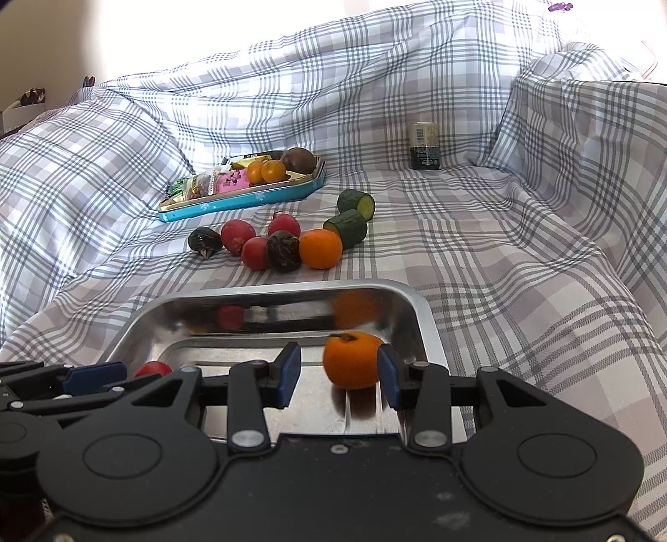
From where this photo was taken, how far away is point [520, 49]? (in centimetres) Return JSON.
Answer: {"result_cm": 41.0}
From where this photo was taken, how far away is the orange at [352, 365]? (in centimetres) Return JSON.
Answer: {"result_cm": 15.7}
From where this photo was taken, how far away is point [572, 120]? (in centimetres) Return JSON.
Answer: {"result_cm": 26.0}
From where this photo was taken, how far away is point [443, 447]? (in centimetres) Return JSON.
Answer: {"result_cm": 5.3}
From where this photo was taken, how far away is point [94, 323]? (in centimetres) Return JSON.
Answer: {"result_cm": 24.6}
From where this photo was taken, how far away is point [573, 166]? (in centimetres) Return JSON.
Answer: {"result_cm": 28.9}
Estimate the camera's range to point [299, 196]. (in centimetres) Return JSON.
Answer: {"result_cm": 45.9}
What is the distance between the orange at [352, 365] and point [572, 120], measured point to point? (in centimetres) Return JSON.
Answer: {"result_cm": 37.0}
